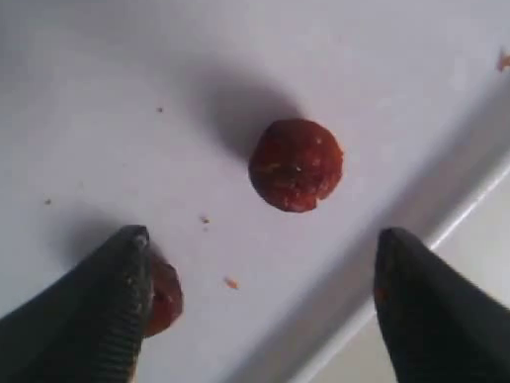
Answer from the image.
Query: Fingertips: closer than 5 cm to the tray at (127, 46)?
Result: no
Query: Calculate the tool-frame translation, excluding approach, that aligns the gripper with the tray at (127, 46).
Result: left 4.0 cm, up 4.3 cm
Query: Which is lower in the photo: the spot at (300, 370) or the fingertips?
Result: the spot at (300, 370)
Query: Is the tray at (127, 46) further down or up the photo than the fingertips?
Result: up
